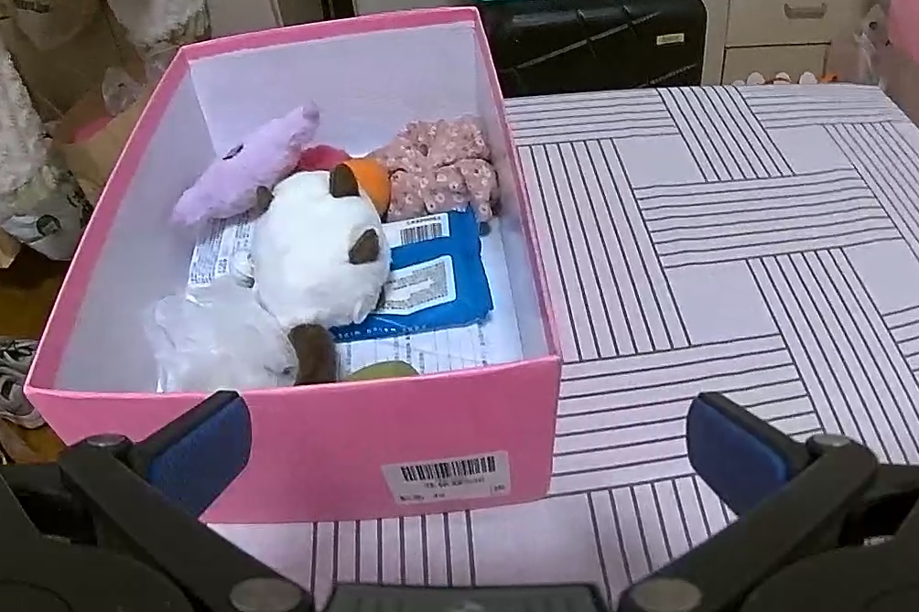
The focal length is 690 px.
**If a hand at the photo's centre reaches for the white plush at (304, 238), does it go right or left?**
left

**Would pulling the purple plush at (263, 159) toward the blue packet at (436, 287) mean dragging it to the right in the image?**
yes

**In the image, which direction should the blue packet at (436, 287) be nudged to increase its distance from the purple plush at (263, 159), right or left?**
right

